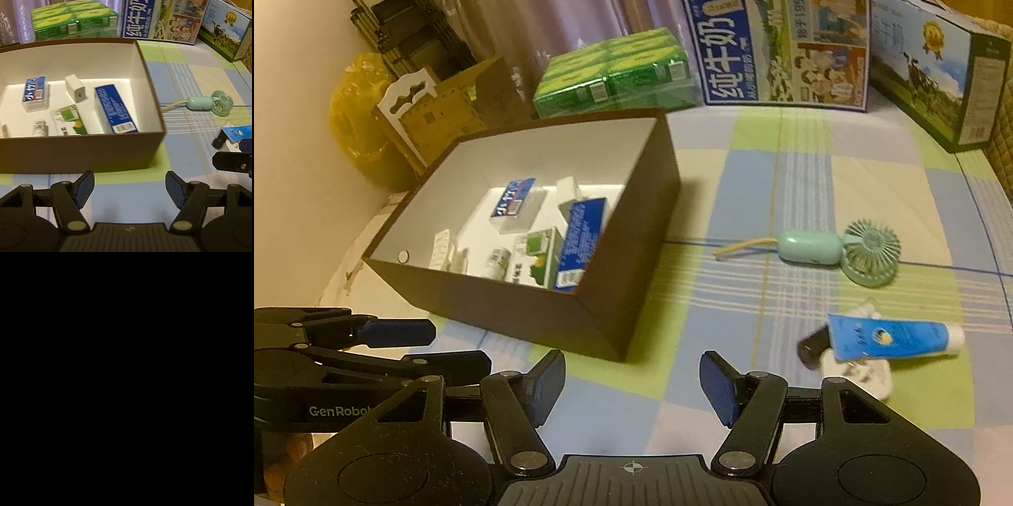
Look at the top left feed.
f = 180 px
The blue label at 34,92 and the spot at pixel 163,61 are 15 inches apart.
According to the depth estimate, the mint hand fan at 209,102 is 16 inches from the camera.
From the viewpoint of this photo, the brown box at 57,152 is 9 inches away.
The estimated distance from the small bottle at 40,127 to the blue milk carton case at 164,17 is 20 inches.
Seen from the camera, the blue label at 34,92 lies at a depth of 14 inches.
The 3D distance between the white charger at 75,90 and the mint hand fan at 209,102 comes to 12 inches.
